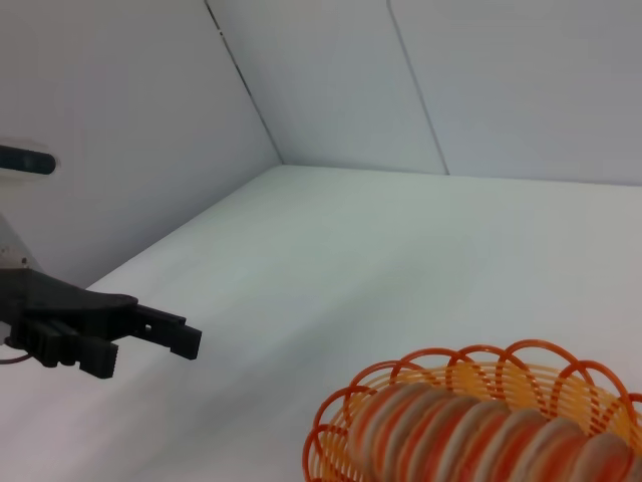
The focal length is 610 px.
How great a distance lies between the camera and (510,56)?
513mm

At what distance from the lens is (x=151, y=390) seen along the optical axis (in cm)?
53.6

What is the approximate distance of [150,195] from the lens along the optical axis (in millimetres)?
906

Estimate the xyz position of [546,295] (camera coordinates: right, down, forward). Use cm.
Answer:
(14.9, 3.6, 41.7)

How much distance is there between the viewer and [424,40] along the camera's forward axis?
0.583 metres

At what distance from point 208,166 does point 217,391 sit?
520 millimetres

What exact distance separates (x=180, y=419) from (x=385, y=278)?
0.203m

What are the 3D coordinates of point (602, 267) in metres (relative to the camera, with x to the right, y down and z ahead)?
(0.187, 0.017, 0.417)

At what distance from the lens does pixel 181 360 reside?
55.7cm

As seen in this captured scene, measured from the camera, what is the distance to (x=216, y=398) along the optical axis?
0.482 m

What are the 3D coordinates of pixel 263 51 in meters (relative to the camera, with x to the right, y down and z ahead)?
(-0.090, -0.266, 0.850)

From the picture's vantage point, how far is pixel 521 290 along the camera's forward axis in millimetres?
433

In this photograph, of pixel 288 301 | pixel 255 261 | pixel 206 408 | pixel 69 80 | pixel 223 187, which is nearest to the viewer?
pixel 206 408

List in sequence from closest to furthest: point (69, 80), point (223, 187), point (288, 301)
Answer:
point (288, 301)
point (69, 80)
point (223, 187)

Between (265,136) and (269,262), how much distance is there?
1.246 ft

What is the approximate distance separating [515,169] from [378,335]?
23.2cm

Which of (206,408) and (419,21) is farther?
(419,21)

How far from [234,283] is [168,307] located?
0.083 meters

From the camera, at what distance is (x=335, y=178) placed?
0.807m

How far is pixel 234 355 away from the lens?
20.69 inches

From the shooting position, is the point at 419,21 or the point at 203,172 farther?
the point at 203,172

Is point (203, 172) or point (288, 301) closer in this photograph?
point (288, 301)

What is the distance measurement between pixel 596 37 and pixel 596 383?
25.4 cm
